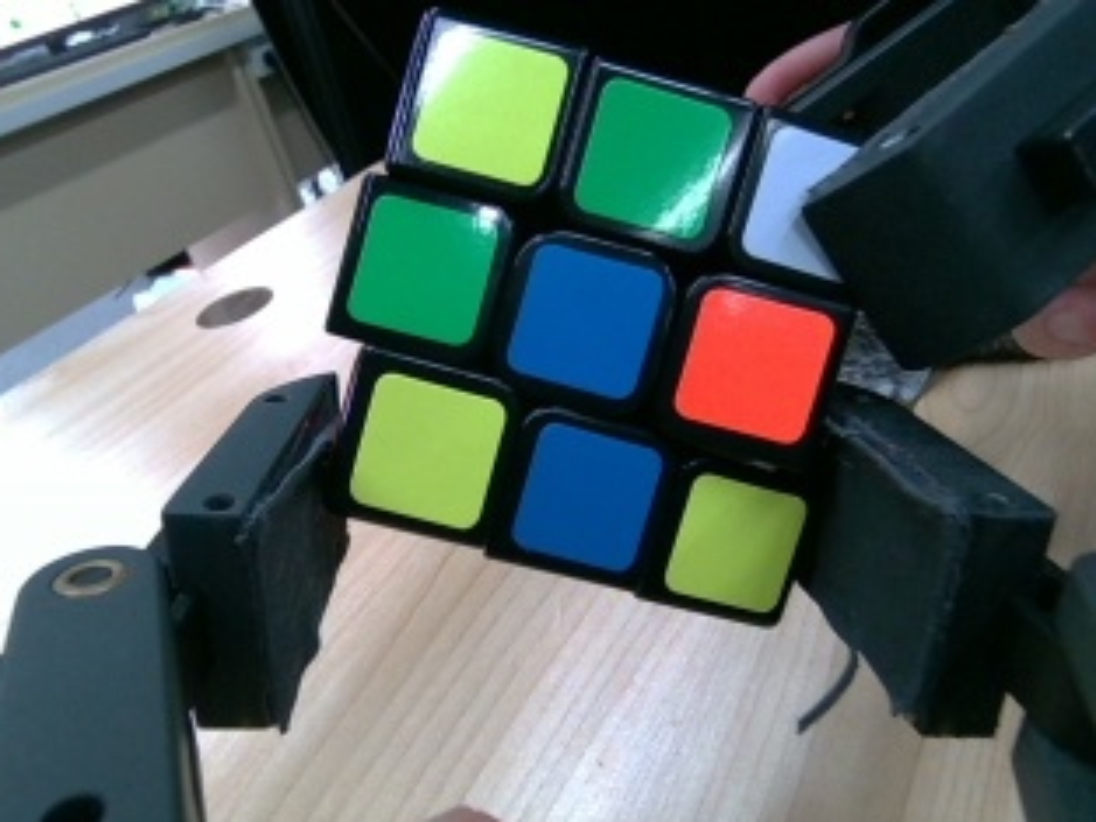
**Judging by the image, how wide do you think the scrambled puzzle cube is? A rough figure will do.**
approximately 5 cm

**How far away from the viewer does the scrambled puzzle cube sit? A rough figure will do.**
approximately 8 cm

